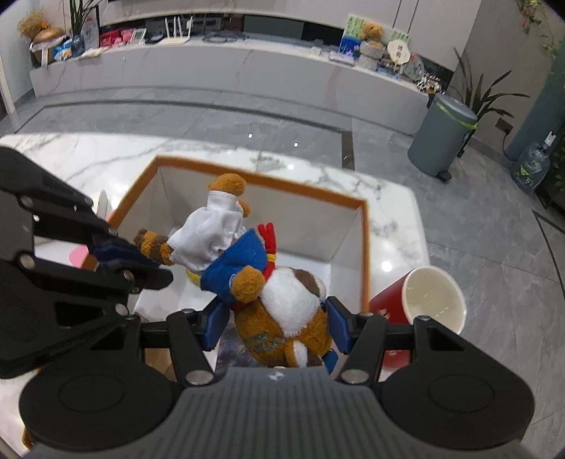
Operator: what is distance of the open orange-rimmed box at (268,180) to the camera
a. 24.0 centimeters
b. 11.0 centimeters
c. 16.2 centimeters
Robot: a
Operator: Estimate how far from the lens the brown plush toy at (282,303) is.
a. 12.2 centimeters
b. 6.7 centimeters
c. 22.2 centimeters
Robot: a
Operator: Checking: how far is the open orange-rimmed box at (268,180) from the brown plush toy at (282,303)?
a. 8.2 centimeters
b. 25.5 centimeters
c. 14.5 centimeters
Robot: c
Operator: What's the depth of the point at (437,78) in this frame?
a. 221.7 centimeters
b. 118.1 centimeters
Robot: b
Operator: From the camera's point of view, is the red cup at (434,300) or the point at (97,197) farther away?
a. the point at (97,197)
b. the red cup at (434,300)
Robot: a
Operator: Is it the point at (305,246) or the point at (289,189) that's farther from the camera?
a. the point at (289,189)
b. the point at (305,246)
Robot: b
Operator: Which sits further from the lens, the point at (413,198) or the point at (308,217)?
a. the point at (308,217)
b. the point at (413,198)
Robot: b
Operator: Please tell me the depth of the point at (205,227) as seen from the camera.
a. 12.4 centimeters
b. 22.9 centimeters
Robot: a
